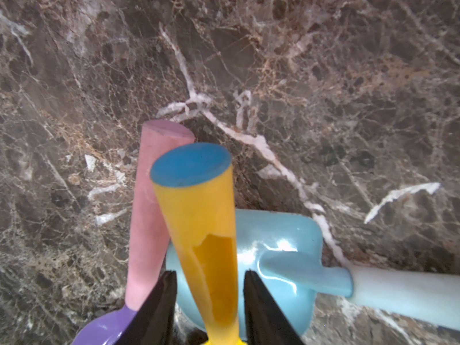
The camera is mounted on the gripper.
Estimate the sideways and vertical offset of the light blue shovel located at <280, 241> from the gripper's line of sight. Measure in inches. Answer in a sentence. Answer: Lining up the fingers on the light blue shovel located at <280, 241> means moving them 1.5in right and 0.4in up.
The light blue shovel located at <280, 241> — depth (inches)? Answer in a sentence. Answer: The depth of the light blue shovel located at <280, 241> is 4.0in.
